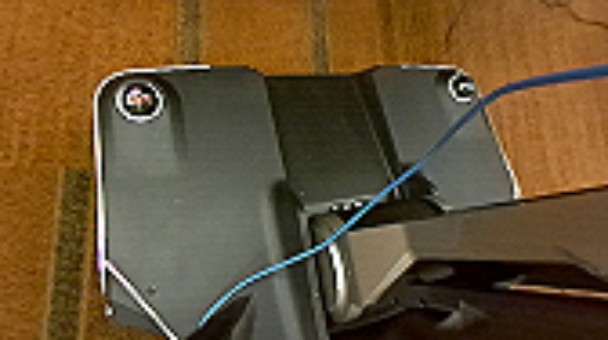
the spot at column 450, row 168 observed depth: 54.6 centimetres
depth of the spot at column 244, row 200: 42.7 centimetres
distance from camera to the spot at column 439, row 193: 52.3 centimetres
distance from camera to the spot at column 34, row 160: 62.0 centimetres
